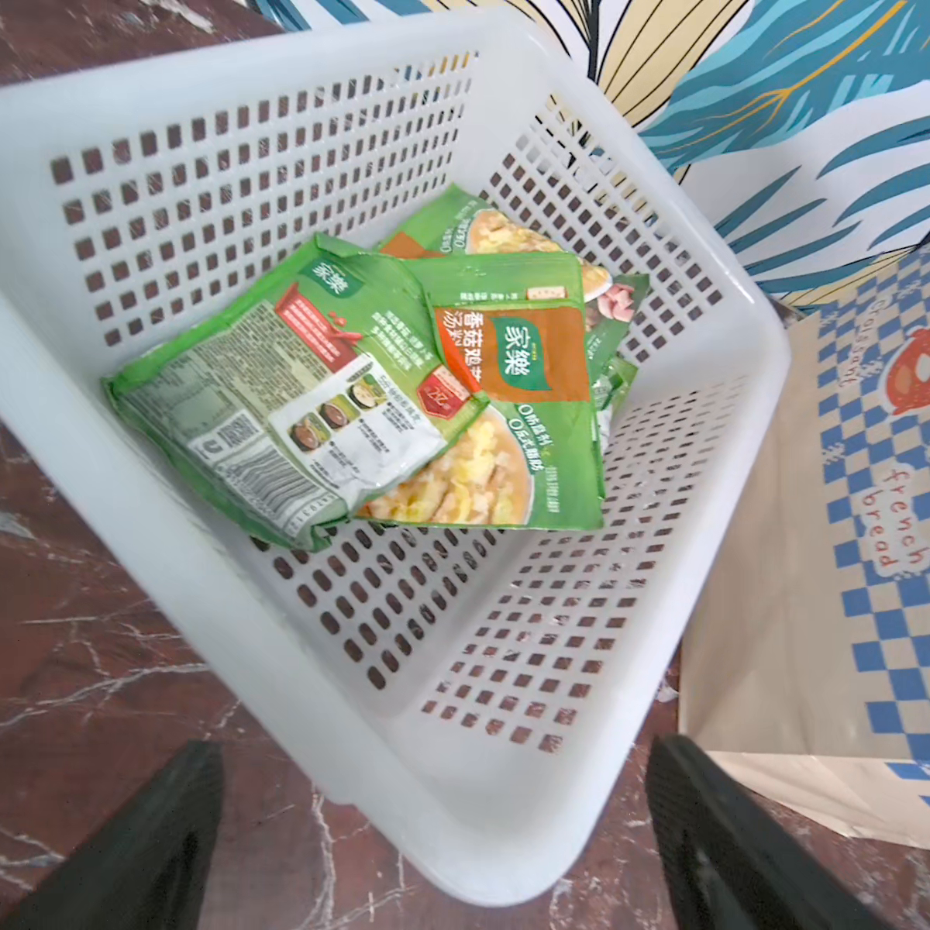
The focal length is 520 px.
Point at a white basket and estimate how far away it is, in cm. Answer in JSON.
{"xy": [448, 666], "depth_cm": 24.2}
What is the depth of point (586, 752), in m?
0.158
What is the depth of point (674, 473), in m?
0.257
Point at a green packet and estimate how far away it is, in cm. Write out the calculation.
Position in the image: (304, 398)
Opposite edges: (188, 481), (430, 316)
Size in the image = sqrt((430 - 188)^2 + (481 - 316)^2) = 293 px
True size: about 14.0 cm
Distance from the camera = focal length * true size / size in the image = 520 * 14.0 / 293 = 24.8 cm
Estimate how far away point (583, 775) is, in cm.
15.3
